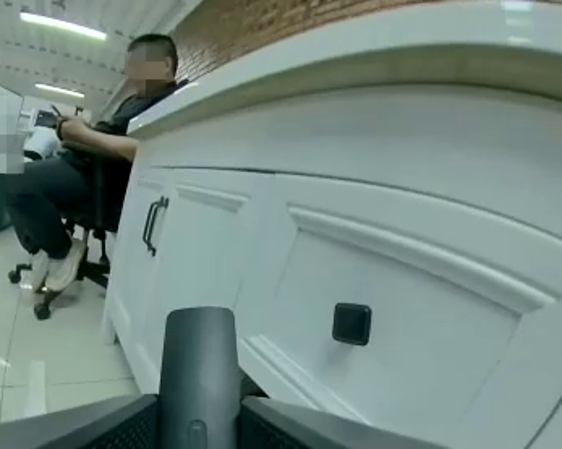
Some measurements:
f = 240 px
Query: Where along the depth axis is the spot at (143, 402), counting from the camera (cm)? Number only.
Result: 6.7
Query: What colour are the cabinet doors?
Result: white
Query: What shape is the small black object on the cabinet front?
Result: square
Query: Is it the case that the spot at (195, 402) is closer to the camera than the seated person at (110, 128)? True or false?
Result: true
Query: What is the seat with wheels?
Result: office chair
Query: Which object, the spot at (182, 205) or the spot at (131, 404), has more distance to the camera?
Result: spot at (182, 205)
